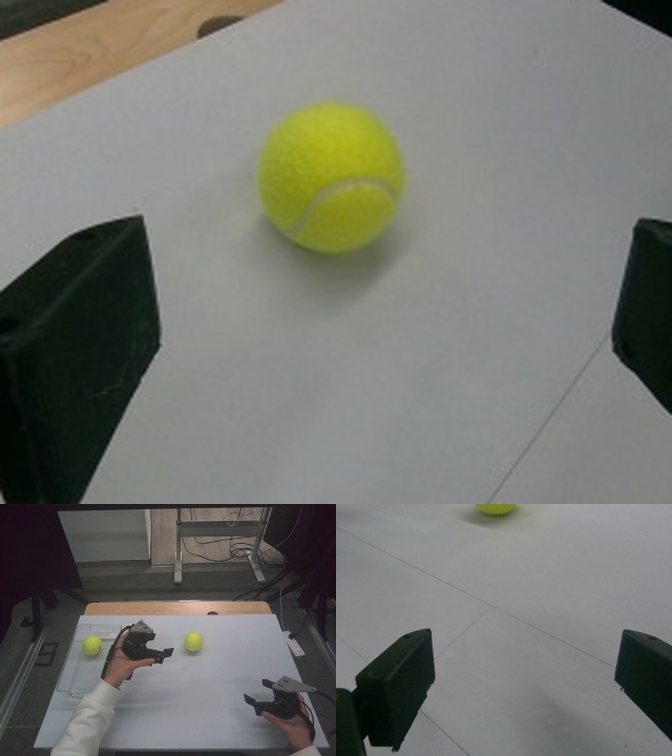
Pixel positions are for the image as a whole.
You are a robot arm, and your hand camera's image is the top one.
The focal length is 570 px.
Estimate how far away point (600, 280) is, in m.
0.291
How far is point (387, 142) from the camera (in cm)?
24.5
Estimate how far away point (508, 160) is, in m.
0.334
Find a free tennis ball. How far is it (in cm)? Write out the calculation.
Pixel: (333, 178)
Edges: (279, 230), (383, 126)
Apparent span = sqrt((383 - 279)^2 + (230 - 126)^2) = 147 px
Real span: about 6.3 cm
Distance from the camera = focal length * real span / apparent span = 570 * 6.3 / 147 = 24.4 cm
